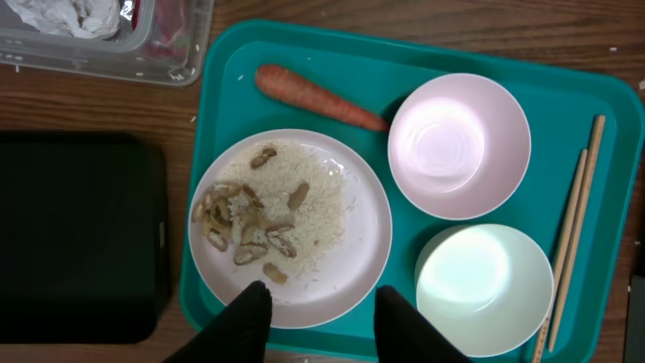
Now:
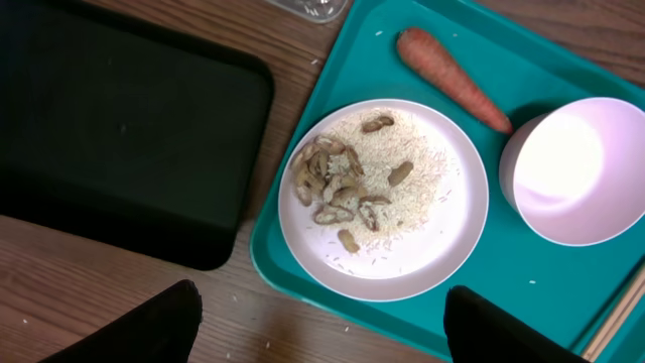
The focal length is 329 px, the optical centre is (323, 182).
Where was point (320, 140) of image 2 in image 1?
[217, 187]
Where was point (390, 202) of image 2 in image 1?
[294, 226]
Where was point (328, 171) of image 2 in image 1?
[230, 214]
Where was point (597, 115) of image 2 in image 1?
[454, 90]
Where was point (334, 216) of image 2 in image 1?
[251, 253]
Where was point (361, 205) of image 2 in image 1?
[268, 236]
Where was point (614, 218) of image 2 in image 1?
[505, 178]
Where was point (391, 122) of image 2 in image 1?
[274, 152]
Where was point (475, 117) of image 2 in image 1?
[351, 124]
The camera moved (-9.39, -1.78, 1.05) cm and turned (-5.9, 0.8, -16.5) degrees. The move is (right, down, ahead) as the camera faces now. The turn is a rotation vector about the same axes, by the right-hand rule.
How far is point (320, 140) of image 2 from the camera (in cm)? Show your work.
Match in image 1: (217, 187)
Lens distortion: small
Without the rotation = (217, 187) rotated by (5.9, -0.8, 16.5) degrees = (219, 122)
Parallax in x = 219 - 320 = -101 px
Pixels from centre = 219 - 323 = -104 px
Depth = (focal length * move right - pixels from centre * move ahead) / parallax = (329 * (-9.39) - (-104) * 1.05) / (-101) = (-3089.31 - (-109.2)) / (-101) = -2980.11 / (-101) = 29.5 cm
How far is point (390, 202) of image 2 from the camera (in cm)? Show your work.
Match in image 1: (294, 226)
Lens distortion: small
Without the rotation = (294, 226) rotated by (5.9, -0.8, 16.5) degrees = (283, 182)
Parallax in x = 283 - 390 = -107 px
Pixels from centre = 283 - 323 = -40 px
Depth = (focal length * move right - pixels from centre * move ahead) / parallax = (329 * (-9.39) - (-40) * 1.05) / (-107) = (-3089.31 - (-42)) / (-107) = -3047.31 / (-107) = 28.5 cm
